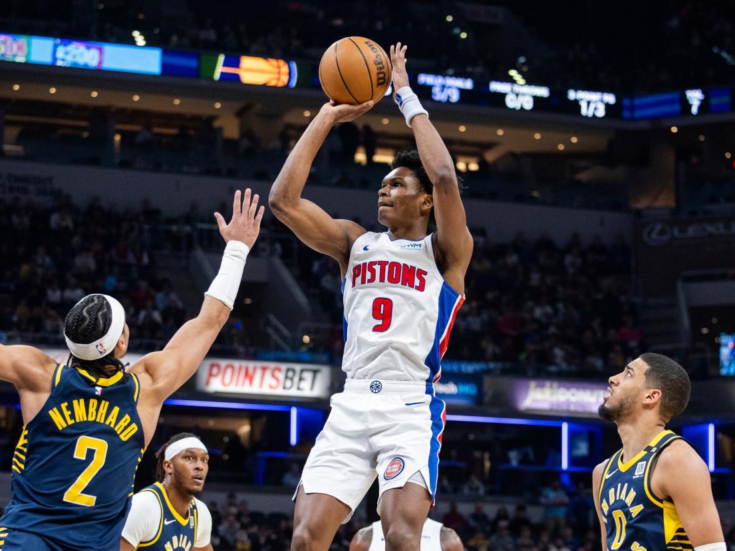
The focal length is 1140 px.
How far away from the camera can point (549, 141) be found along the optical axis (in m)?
37.6

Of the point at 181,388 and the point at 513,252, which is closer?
the point at 181,388

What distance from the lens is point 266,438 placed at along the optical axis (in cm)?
2609

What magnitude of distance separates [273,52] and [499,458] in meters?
13.2

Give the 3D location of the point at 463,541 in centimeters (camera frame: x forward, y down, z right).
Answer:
(2080, 485, 175)

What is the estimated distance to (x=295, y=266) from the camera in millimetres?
29126

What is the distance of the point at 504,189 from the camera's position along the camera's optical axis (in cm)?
3494

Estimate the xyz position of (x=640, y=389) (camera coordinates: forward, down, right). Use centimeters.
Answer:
(591, 59, 142)

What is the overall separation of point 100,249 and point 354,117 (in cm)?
2072

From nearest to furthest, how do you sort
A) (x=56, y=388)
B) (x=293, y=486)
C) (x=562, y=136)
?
(x=56, y=388), (x=293, y=486), (x=562, y=136)

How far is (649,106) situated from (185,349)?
1271 inches

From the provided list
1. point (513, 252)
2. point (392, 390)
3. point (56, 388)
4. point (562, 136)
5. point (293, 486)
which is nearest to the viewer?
point (56, 388)

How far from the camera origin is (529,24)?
4040cm

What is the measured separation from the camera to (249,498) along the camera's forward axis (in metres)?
22.4

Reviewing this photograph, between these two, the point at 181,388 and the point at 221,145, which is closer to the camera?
the point at 181,388

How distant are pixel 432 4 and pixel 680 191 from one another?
425 inches

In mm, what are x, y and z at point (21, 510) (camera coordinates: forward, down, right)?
(4731, 973, -1434)

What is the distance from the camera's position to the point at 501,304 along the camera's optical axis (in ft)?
93.6

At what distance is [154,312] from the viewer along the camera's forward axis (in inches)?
930

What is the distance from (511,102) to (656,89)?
5.01 metres

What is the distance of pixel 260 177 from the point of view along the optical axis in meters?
31.3

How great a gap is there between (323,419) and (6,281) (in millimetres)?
7579

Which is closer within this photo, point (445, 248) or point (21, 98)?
point (445, 248)
